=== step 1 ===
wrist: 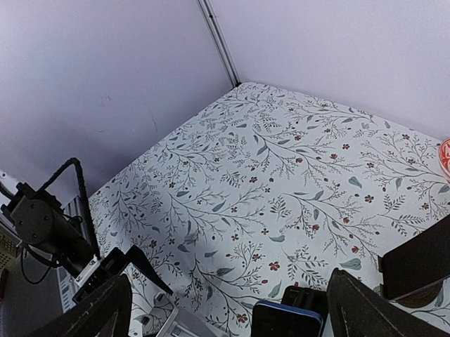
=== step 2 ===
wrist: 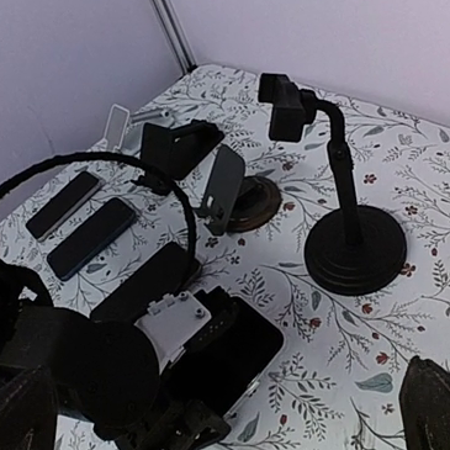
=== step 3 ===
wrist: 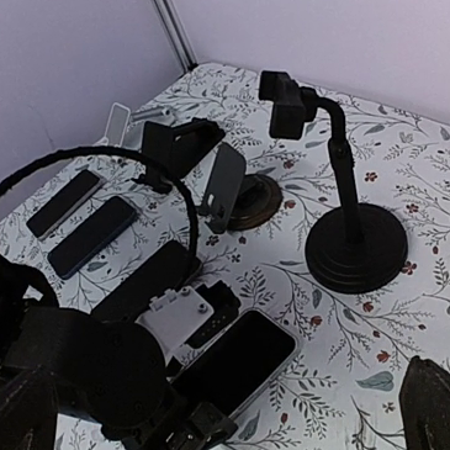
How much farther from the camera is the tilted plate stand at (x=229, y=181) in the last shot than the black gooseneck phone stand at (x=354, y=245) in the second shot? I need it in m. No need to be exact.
0.08 meters
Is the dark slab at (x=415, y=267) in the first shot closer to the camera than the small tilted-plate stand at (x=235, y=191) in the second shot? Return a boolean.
True
